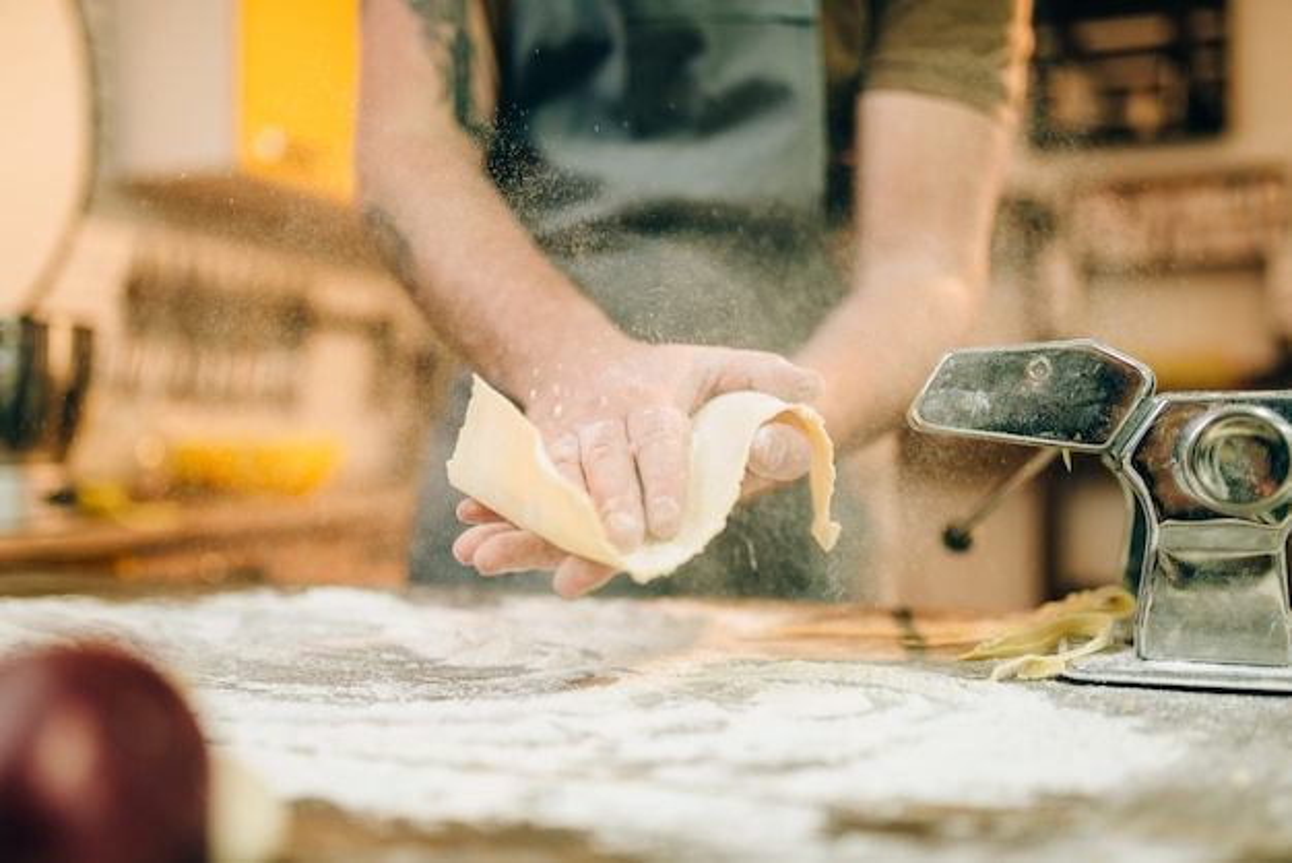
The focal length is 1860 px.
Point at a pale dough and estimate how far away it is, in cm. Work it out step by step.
Pixel: (572, 513)
Opposite edges: (448, 480), (832, 480)
Apparent size = 832 - 448 = 384 px
Physical size ~ 20.0 cm
Distance from the camera = focal length * physical size / apparent size = 1860 * 20.0 / 384 = 96.9 cm
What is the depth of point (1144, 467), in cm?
94.1
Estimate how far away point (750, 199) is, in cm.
120.9
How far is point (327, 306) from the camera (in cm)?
133.3
